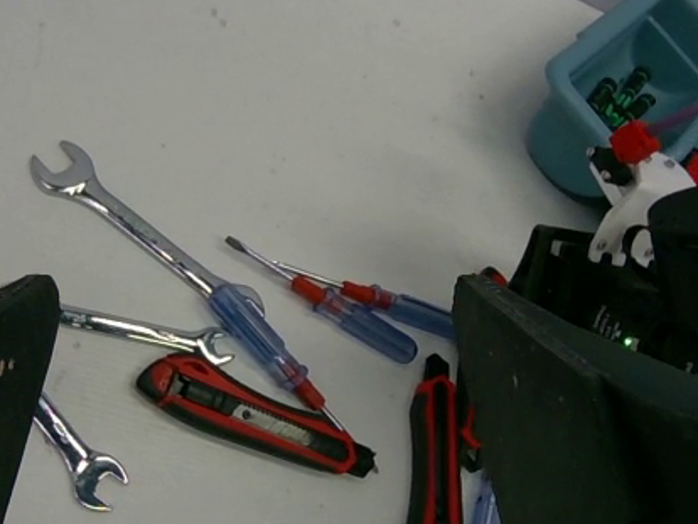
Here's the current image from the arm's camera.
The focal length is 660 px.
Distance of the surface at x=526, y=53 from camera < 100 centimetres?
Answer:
Yes.
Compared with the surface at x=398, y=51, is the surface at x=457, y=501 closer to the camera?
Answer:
Yes.
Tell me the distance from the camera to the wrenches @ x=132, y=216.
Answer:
42.2 centimetres.
